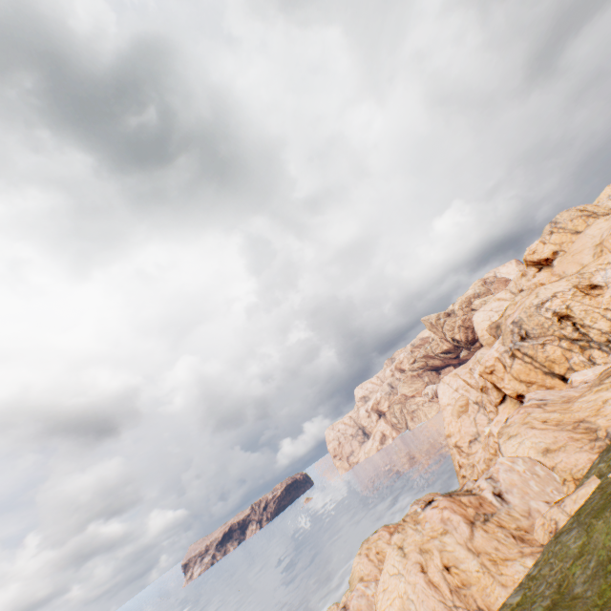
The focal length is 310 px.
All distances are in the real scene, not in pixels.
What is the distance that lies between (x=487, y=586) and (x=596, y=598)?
8.36 metres

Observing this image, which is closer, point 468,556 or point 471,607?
point 471,607

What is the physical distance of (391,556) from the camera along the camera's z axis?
2230 centimetres

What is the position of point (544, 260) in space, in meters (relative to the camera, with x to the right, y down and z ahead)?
(50.93, -9.66, 65.06)

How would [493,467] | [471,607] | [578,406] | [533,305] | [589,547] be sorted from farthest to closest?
1. [533,305]
2. [578,406]
3. [493,467]
4. [471,607]
5. [589,547]

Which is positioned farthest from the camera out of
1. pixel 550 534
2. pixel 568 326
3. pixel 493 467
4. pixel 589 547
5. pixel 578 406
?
pixel 568 326

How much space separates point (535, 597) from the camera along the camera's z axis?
15.3 m

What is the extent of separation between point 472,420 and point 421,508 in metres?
57.7

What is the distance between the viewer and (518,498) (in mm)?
23078

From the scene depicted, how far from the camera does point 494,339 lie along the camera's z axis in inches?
2680

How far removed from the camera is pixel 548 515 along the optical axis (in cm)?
2084

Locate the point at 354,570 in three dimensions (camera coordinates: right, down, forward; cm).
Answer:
(683, 3680, 4244)

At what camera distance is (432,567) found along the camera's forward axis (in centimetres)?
1983

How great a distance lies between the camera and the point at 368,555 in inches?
1663

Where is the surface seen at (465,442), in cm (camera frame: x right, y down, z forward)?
(3847, 3296, 7350)

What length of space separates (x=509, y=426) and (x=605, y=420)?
8189 millimetres

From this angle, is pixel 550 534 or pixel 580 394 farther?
pixel 580 394

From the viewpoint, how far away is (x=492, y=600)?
17.6 meters

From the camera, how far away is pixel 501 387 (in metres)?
54.8

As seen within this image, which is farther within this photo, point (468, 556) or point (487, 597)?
point (468, 556)

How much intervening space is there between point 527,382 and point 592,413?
24926 mm

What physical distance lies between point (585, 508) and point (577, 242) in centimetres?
5448

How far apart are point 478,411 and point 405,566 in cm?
6128
